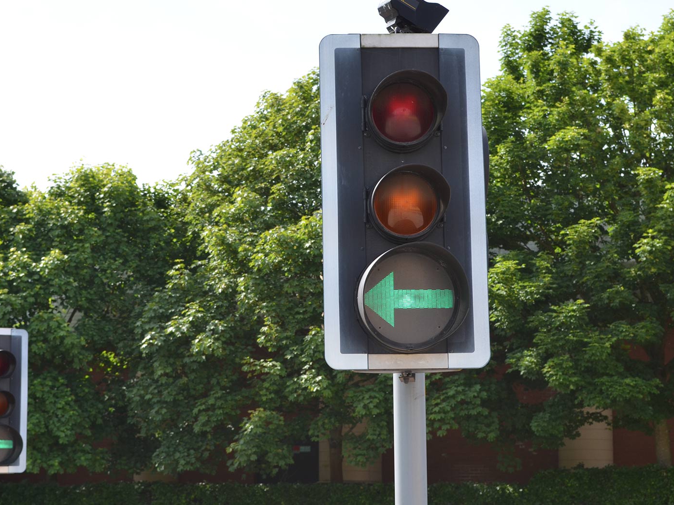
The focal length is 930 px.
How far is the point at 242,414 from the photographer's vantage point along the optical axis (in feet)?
89.3

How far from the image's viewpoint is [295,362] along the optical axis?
70.3 feet

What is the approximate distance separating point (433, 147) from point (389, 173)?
19 cm

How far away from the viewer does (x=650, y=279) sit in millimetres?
20925

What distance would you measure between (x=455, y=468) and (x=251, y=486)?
6906 millimetres

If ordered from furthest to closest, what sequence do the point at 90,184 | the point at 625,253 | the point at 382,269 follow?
the point at 90,184 > the point at 625,253 > the point at 382,269

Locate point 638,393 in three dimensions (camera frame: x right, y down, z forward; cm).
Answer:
(626, 293, 1965)

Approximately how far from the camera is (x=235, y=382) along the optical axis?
23.3m

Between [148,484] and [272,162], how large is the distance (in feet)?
30.7

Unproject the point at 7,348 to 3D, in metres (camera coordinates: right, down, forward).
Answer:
(-3.36, 0.98, 9.35)

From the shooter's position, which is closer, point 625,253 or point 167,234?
point 625,253

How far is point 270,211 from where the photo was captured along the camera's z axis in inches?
904

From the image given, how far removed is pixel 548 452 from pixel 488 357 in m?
26.1

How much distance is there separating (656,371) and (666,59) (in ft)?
23.7

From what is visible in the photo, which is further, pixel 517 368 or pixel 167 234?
pixel 167 234

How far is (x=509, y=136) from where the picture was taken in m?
22.3

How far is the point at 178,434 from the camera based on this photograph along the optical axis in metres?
22.7

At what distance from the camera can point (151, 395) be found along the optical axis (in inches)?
892

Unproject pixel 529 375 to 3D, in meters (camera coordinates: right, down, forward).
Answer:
(4.21, 2.69, 20.54)

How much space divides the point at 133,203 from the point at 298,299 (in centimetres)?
636

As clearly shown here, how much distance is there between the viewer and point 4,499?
24717 millimetres

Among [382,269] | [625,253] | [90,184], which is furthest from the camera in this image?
[90,184]
